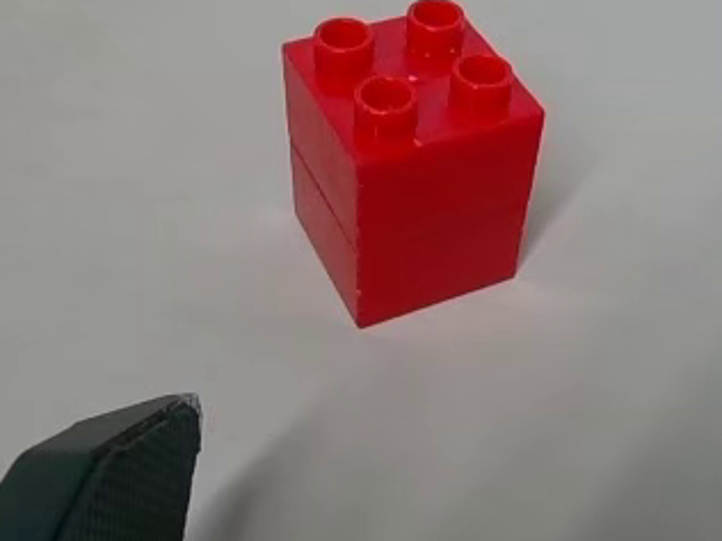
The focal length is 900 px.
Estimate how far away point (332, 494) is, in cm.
12.3
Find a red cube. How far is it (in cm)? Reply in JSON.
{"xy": [410, 158], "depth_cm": 12.0}
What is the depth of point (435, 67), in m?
0.13
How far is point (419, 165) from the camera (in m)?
0.12
